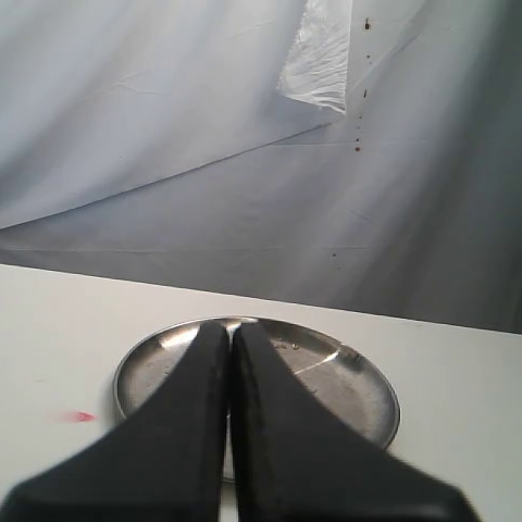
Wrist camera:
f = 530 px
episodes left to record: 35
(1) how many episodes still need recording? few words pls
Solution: 35 episodes left
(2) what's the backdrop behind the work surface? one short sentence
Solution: It's a wrinkled, pale grey sheet hanging behind the surface.
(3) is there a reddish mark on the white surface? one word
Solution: Yes
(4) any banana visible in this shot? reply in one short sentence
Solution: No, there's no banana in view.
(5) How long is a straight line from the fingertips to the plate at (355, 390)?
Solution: 43.6 cm
